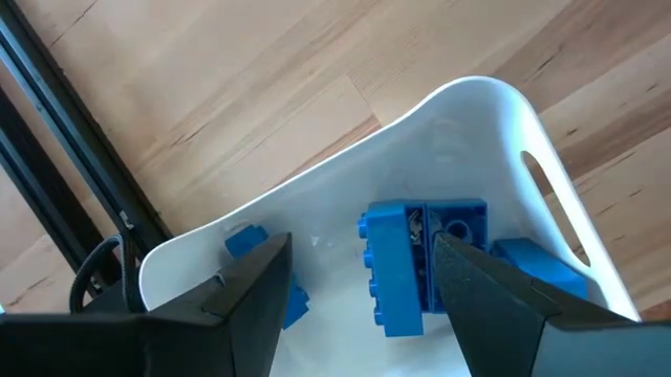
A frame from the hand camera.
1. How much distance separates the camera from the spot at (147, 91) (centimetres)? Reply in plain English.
About 24.1cm.
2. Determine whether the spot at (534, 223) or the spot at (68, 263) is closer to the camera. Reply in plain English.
The spot at (534, 223) is nearer.
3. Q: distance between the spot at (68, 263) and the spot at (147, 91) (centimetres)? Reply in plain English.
About 14.7cm, straight-line.
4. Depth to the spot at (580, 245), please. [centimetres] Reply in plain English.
About 19.9cm.
